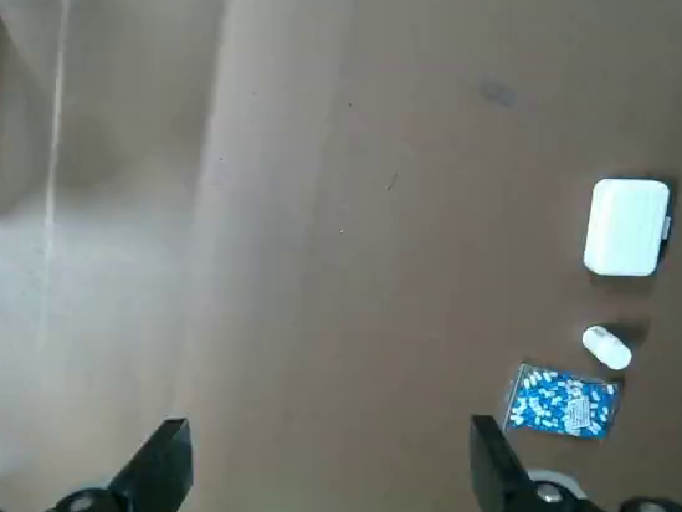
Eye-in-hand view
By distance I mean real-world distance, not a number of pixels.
> Distance, the point at 51,444 to the point at 588,93? Reply in plain English.
distance from the point at 51,444 to the point at 588,93 is roughly 78.0 cm
> Depth reading at the point at 588,93? Reply in plain English.
The point at 588,93 lies at roughly 51.6 cm from the camera.
> Can you tell how much farther the camera is from the point at 331,408 than from the point at 323,127? Reply in plain English.
Behind the point at 323,127, at a greater camera distance, sits the point at 331,408, by 8.1 cm.
> Is the separation between the point at 470,259 and the camera under 40 cm? (Y/N)
N
> What depth would a depth sensor at the camera report for the point at 51,444? Reply in plain English.
The depth of the point at 51,444 is 63.2 cm.
